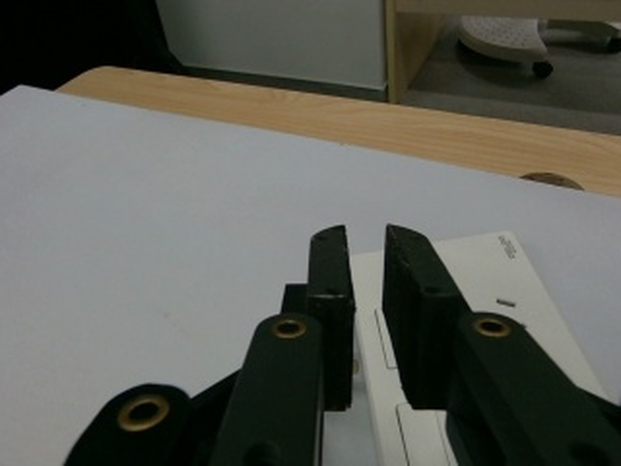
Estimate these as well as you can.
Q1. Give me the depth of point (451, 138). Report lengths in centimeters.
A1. 34.2 cm

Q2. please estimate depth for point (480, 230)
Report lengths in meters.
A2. 0.243 m

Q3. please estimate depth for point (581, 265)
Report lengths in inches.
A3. 8.5 in

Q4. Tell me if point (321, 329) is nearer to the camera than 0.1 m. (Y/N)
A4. Y

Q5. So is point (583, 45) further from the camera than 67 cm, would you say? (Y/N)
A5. Y

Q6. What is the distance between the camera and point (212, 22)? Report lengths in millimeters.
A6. 1547 mm

